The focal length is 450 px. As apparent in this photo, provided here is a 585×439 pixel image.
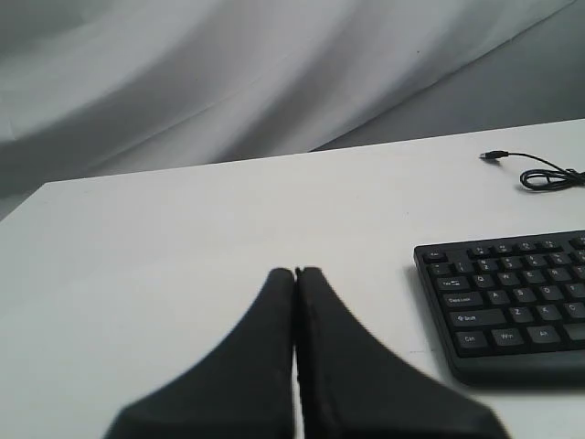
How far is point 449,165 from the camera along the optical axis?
578 mm

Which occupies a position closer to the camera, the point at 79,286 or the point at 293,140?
the point at 79,286

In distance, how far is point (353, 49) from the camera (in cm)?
89.6

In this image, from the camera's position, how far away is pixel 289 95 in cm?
92.8

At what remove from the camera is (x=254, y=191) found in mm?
593

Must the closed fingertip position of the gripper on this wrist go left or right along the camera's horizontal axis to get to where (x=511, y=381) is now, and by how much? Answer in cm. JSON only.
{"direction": "right", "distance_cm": 14.0}

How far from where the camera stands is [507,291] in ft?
1.098

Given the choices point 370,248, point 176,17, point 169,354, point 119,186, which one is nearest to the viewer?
point 169,354

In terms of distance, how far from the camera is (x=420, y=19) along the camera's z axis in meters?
0.874

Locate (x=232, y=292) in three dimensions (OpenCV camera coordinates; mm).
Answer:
(-55, 88, 426)

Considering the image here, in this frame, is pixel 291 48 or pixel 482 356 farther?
pixel 291 48

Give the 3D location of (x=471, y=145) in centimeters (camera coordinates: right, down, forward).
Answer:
(24.7, -7.3, 61.9)

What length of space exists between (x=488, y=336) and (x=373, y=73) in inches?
28.01

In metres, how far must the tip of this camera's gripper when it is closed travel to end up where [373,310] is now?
0.274

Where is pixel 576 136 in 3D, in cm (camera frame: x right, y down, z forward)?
(38.3, -8.4, 61.0)

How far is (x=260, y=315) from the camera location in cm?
9.1

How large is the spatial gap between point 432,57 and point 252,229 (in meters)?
0.611

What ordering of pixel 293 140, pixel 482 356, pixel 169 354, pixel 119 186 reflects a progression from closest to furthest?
pixel 482 356
pixel 169 354
pixel 119 186
pixel 293 140

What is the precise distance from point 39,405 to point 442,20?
2.878 ft

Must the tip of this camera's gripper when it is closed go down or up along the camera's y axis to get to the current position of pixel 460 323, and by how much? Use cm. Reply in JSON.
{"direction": "down", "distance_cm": 5.5}

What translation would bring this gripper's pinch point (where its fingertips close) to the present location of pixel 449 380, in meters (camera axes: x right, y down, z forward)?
(0.107, 0.092, 0.191)

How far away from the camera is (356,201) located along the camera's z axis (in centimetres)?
53.5

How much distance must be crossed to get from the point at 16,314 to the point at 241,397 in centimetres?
47.1

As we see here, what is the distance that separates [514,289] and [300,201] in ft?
0.906

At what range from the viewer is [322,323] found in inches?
3.45

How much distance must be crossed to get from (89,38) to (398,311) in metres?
0.751

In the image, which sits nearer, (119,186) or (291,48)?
(119,186)
